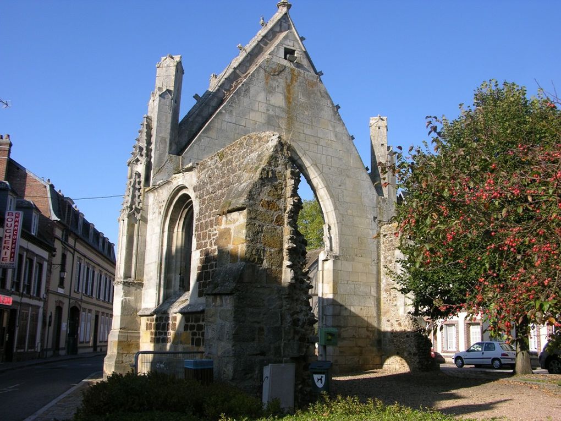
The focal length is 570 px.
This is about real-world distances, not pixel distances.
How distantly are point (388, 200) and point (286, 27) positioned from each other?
246 inches

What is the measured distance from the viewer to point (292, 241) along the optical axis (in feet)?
26.6

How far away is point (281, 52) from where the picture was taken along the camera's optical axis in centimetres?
1691

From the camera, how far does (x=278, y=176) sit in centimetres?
818

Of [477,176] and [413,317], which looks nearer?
[477,176]

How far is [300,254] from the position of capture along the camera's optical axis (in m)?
8.30

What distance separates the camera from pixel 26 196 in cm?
2958

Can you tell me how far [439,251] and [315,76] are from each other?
1091 cm

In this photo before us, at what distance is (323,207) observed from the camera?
54.7 ft

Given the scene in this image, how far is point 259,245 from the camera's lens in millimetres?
7770

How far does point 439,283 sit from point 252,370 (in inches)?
324

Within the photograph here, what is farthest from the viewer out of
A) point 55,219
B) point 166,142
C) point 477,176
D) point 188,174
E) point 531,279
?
point 55,219

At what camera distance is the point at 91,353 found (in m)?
36.1

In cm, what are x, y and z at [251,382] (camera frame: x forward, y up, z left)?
(720, -217, 37)

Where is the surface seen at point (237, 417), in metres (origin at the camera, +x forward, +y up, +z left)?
(6.06, -2.21, 0.45)

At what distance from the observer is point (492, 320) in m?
5.93

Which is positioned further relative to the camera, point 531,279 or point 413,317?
point 413,317

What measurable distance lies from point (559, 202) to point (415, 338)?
33.6 ft

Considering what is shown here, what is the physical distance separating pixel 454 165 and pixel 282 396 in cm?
465

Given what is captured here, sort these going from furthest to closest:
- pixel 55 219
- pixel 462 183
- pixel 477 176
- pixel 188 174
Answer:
pixel 55 219, pixel 188 174, pixel 477 176, pixel 462 183

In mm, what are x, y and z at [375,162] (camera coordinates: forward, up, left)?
(17750, 1494, -2979)

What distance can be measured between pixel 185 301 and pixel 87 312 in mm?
28100

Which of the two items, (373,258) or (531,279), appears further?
(373,258)
